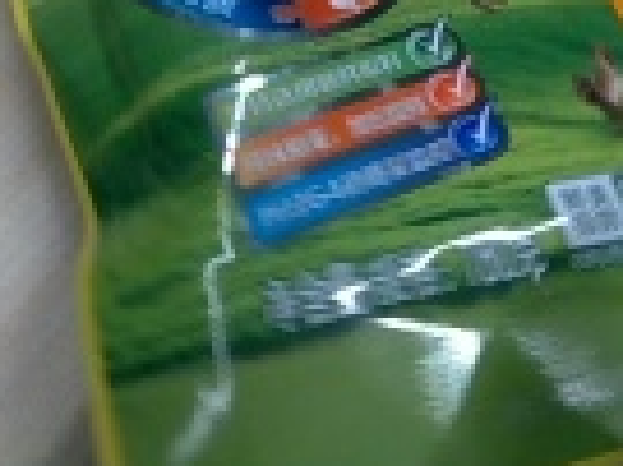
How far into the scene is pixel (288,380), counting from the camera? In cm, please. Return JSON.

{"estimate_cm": 11.6}

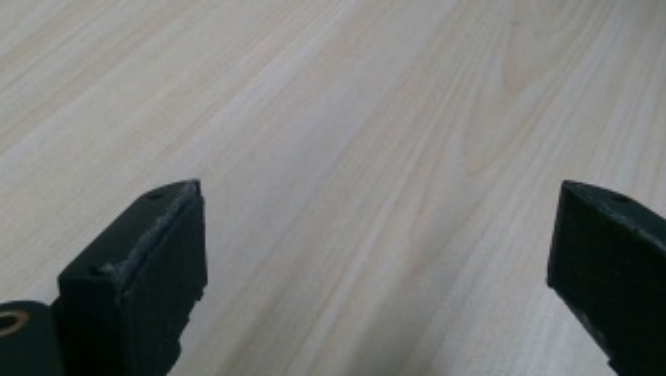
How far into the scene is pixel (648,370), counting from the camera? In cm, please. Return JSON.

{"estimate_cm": 7.3}

